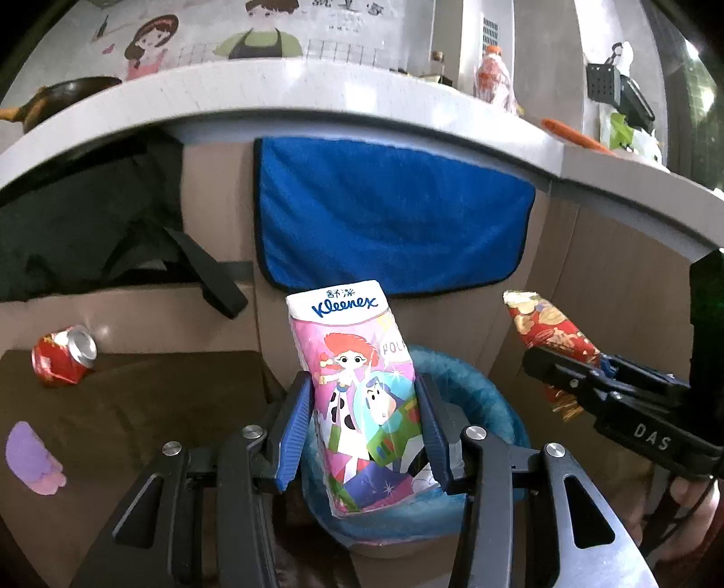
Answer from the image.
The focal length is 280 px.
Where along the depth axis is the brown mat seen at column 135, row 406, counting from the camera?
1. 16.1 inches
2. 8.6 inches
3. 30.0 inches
2. 8.6 inches

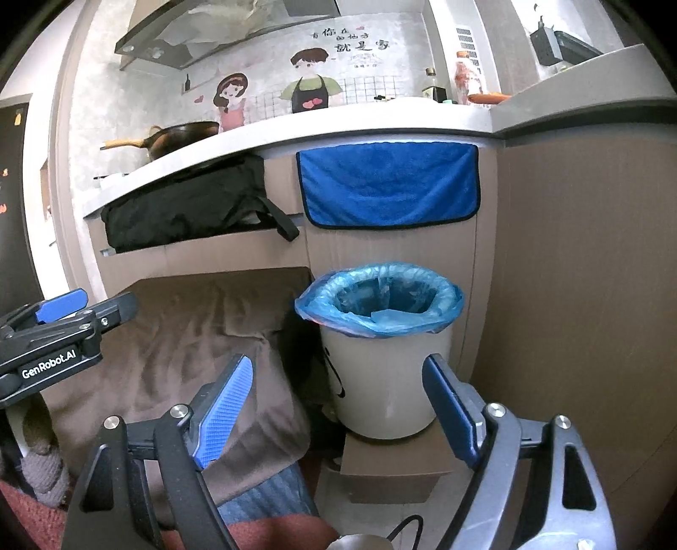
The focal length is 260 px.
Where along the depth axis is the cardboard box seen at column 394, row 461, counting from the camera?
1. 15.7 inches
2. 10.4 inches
1. 15.7 inches

